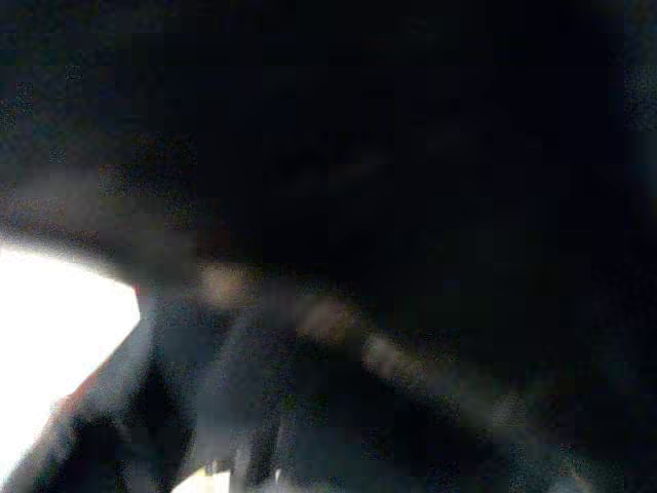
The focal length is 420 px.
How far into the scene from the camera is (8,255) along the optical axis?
7.7 centimetres
